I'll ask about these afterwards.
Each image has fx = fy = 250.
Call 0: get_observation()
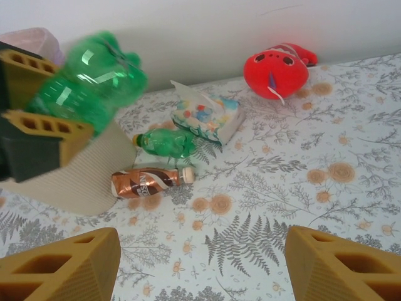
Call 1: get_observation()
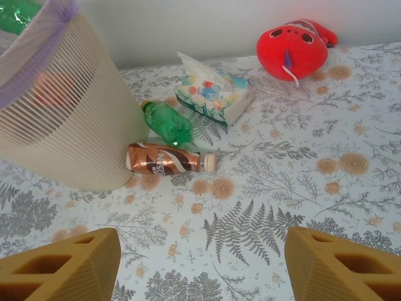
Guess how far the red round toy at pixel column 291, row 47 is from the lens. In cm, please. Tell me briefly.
Maybe 43.2 centimetres.
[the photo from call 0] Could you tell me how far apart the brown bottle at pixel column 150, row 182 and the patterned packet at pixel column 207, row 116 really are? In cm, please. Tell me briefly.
Estimated: 17.4 centimetres.
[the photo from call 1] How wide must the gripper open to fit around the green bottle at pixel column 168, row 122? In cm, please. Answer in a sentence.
It measures about 6.0 centimetres.
